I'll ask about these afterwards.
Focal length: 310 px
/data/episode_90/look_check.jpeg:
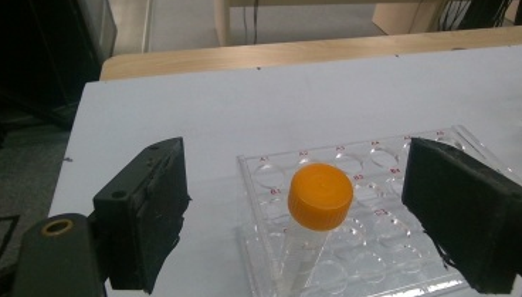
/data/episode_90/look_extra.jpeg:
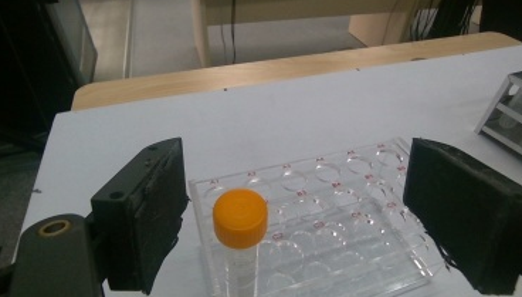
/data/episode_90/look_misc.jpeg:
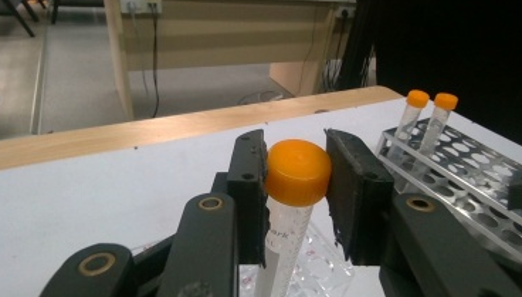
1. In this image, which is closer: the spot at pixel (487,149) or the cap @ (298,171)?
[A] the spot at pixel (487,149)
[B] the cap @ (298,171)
[B]
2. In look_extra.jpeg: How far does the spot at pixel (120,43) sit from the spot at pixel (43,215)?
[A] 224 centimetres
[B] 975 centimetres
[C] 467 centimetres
[A]
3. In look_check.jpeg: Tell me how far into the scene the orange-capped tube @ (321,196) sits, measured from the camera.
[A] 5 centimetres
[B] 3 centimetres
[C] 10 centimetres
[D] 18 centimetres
[C]
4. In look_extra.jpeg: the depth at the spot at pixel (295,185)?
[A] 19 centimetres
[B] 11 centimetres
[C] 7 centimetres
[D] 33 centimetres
[A]
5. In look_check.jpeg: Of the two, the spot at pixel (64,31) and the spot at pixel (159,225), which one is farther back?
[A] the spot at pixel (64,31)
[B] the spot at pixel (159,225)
[A]
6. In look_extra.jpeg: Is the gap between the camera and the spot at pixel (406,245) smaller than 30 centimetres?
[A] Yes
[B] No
[A]
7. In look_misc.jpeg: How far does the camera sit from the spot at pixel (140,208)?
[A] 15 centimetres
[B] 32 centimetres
[B]
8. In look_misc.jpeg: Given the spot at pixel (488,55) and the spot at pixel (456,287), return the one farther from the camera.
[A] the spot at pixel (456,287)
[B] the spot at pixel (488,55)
[B]
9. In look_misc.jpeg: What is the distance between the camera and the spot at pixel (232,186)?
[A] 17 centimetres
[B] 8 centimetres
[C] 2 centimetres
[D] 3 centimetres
[B]
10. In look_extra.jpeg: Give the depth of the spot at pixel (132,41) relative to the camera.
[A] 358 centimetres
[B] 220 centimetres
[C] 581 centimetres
[B]
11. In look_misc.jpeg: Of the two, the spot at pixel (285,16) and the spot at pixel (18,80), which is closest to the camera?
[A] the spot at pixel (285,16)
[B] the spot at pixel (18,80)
[A]
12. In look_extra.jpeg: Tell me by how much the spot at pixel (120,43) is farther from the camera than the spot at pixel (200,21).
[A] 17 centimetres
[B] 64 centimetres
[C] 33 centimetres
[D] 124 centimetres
[B]
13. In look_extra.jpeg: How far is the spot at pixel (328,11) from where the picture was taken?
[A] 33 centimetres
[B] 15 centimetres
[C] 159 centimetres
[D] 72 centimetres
[C]
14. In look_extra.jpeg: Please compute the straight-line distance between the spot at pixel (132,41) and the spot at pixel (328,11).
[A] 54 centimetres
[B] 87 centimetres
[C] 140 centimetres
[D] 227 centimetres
[C]
